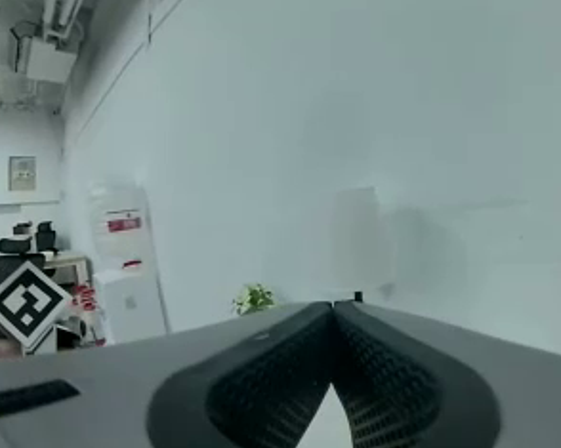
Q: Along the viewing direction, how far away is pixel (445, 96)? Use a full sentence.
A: From the lens, pixel (445, 96) is about 0.461 meters away.
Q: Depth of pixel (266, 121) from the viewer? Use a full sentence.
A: Looking through the camera, pixel (266, 121) is about 0.834 meters away.
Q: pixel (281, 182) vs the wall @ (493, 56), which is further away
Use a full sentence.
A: For pixel (281, 182) versus the wall @ (493, 56), the deeper object is pixel (281, 182).
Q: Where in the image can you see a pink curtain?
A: I can't see the pink curtain here.
